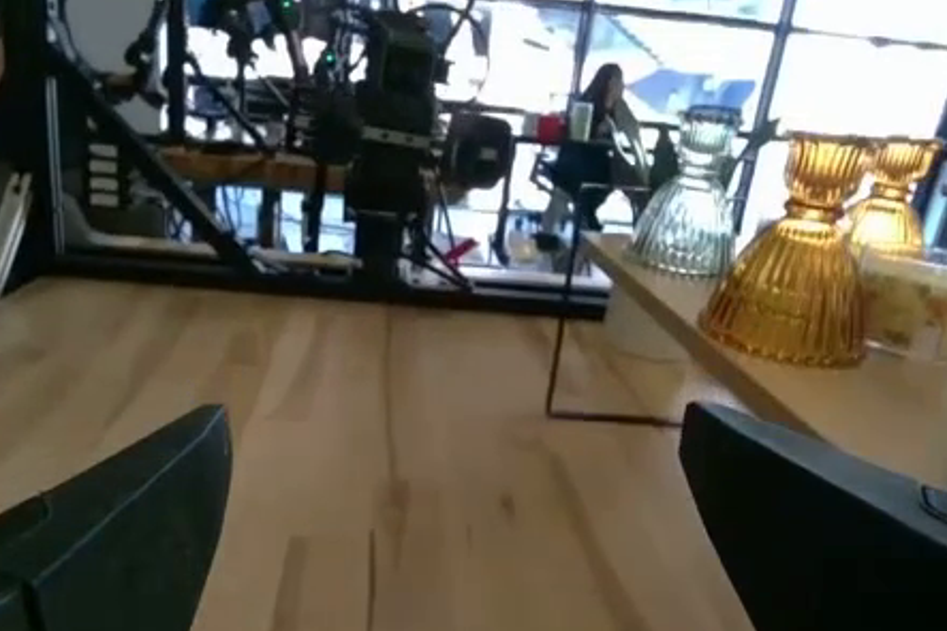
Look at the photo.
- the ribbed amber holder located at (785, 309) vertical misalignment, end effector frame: 3.7 cm down
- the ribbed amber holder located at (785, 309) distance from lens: 28.3 cm
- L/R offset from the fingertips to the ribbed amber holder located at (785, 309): 14.6 cm to the right
